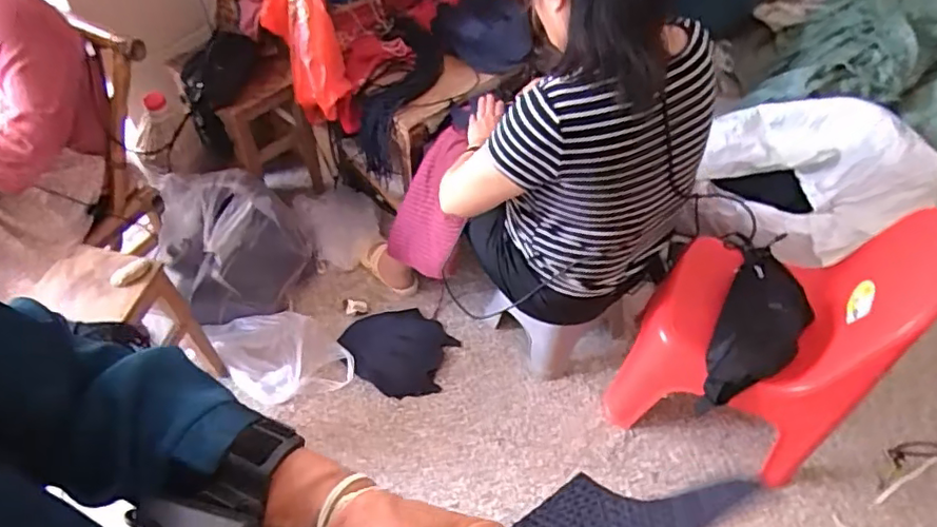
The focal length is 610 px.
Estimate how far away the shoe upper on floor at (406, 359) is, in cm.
151.8
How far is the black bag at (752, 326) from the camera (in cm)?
114.8
